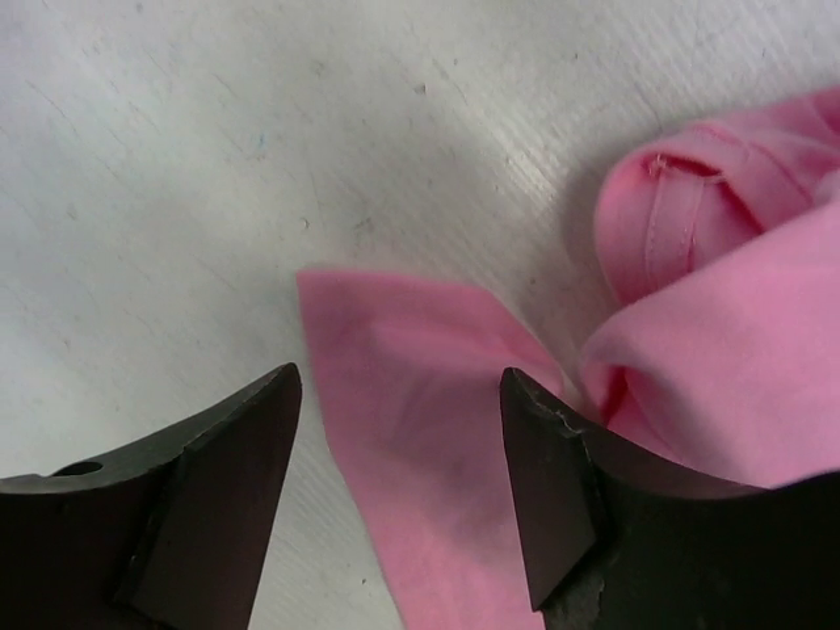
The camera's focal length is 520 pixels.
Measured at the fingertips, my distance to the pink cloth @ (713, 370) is 3 in.
